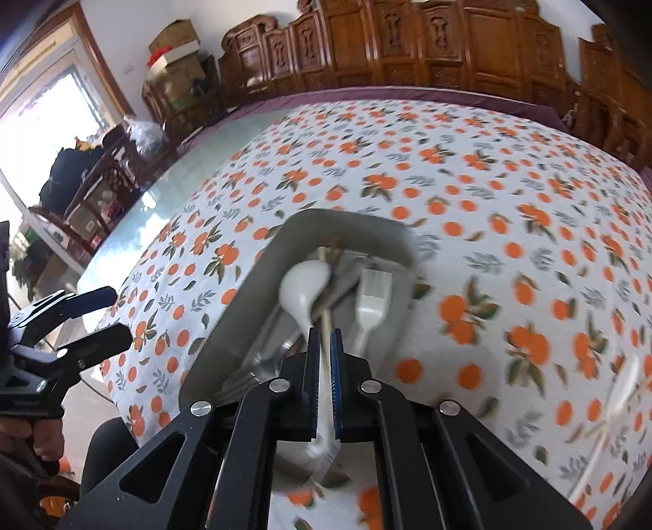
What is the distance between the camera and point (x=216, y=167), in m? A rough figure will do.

approximately 0.51 m

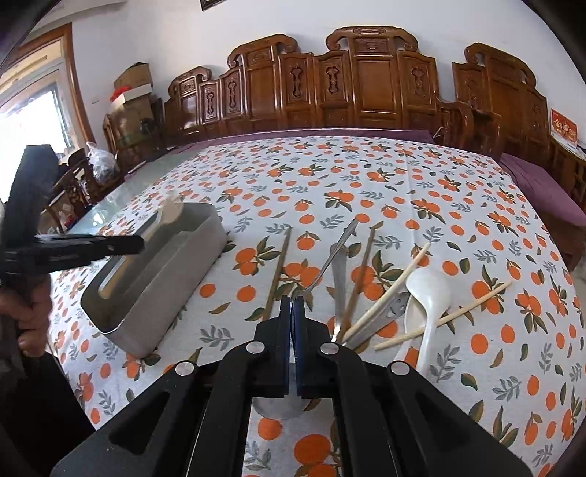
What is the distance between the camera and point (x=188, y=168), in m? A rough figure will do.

approximately 0.63 m

